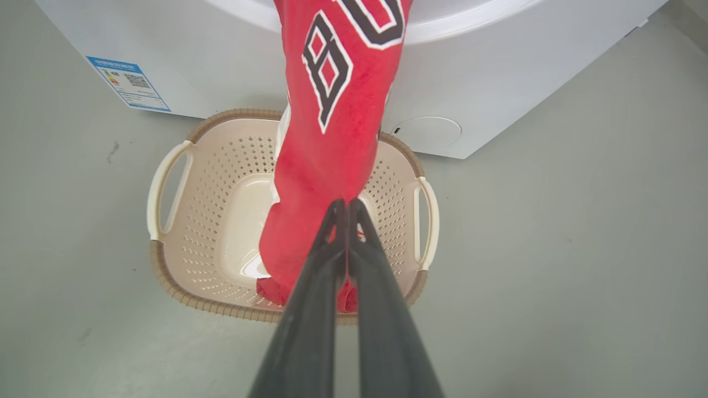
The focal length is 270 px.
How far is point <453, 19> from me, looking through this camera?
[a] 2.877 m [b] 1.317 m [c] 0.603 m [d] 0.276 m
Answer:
d
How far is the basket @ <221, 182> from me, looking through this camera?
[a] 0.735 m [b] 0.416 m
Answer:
b
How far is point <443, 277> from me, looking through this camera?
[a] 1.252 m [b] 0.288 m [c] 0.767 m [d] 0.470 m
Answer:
d
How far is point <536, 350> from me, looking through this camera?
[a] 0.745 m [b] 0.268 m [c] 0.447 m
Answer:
c
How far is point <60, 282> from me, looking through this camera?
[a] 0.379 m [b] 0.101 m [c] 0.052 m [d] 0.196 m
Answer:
a
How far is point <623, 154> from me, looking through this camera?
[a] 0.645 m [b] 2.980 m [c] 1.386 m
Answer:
a
